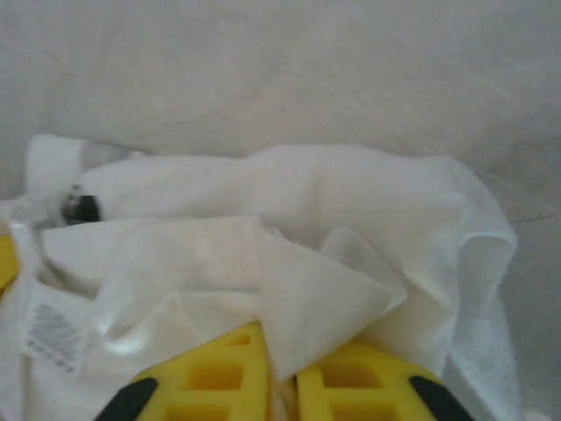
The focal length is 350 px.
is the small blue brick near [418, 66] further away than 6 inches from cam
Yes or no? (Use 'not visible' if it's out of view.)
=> not visible
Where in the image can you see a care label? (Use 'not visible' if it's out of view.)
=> [54, 335]
